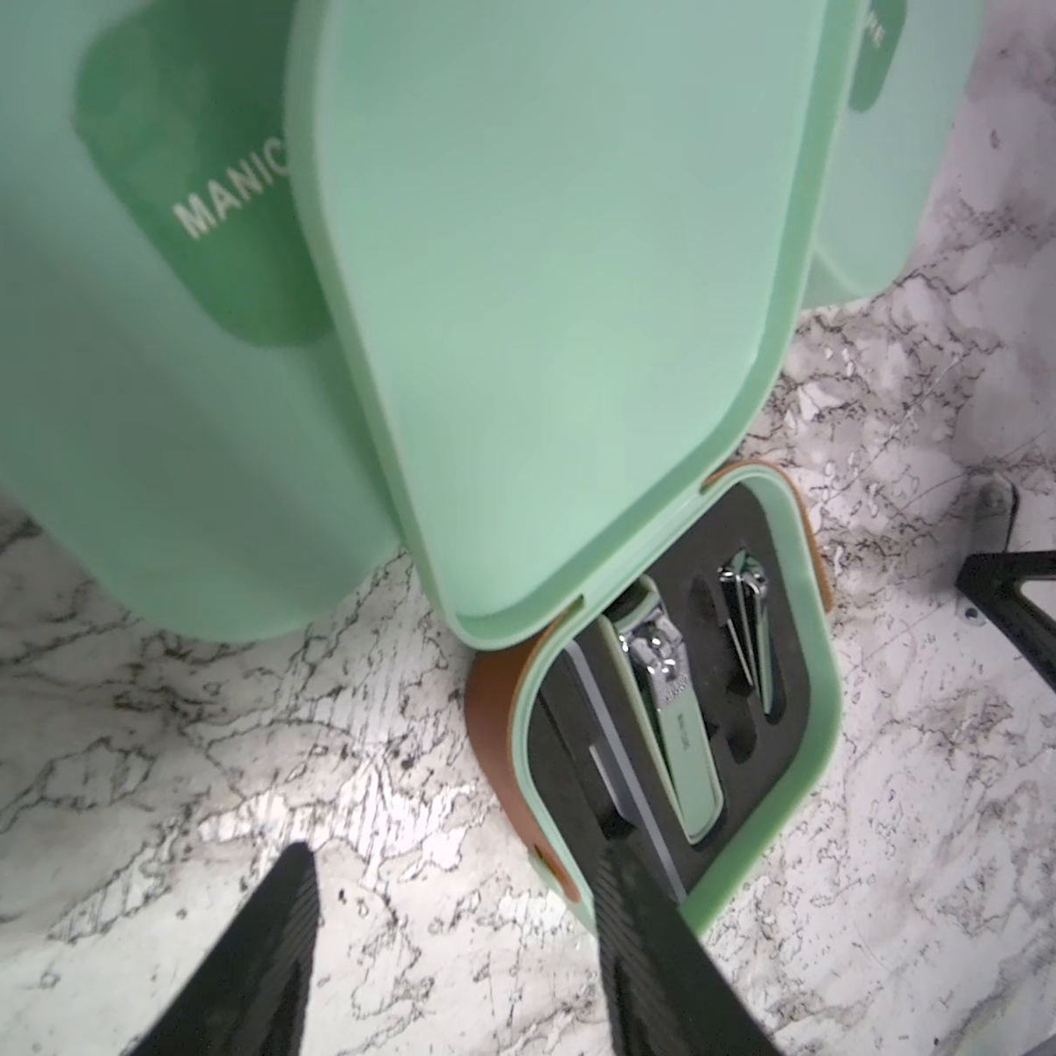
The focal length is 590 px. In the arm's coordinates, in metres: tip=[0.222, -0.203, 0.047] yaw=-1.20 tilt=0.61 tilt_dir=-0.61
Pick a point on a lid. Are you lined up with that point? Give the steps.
Lid: pixel (560, 173)
Spot straight below the gripper: (357, 766)
Offset right in the picture ~ 0.011 m
Offset up in the picture ~ 0.097 m
Picture right, in the arm's axes = (cos(yaw), sin(yaw)) = (cos(-1.20), sin(-1.20)) = (0.362, -0.932)
Picture up, in the arm's axes = (-sin(yaw), cos(yaw)) = (0.932, 0.362)
Move = offset right * picture right + offset up * picture up = 0.011 * (0.362, -0.932) + 0.097 * (0.932, 0.362) = (0.094, 0.025) m
Target = tip + move = (0.222, -0.203) + (0.094, 0.025) = (0.316, -0.178) m
Length of the move = sqrt(0.094**2 + 0.025**2) = 0.097 m
Lined up (within 0.02 m)? 0.097 >= 0.02, so no
